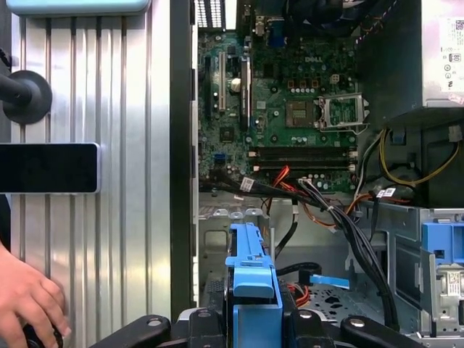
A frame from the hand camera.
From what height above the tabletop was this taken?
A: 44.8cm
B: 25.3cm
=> A
